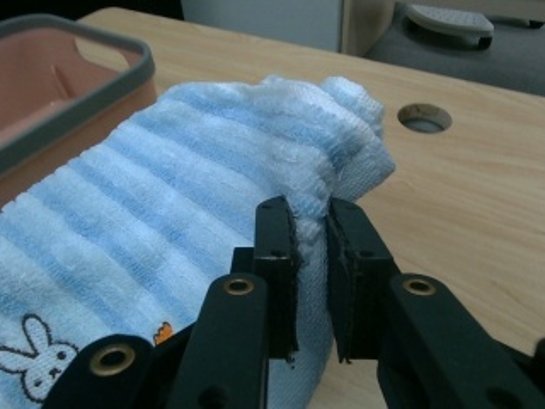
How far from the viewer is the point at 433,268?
0.788ft

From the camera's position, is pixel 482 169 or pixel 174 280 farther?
pixel 482 169

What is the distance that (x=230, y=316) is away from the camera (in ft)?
0.205

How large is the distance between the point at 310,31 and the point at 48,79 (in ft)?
4.038

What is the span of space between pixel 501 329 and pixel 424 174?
0.130 meters

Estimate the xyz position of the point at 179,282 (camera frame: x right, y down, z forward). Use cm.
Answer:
(-2.9, 2.4, 11.6)

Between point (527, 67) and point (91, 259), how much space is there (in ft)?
5.930

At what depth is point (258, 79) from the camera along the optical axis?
1.374ft

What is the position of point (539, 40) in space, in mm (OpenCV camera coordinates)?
(1160, -715, 1593)

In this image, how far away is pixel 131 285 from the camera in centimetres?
11.8

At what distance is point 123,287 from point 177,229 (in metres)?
0.027

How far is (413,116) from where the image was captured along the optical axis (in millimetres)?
352

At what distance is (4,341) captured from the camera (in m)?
0.103

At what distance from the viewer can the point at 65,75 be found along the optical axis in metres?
0.390

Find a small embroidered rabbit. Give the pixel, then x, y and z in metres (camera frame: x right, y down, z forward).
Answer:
[36, 346], at (-0.066, 0.040, 0.104)

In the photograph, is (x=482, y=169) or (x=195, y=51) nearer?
(x=482, y=169)

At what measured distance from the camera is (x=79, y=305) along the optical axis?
112 mm

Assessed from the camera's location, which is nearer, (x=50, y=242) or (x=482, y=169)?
(x=50, y=242)
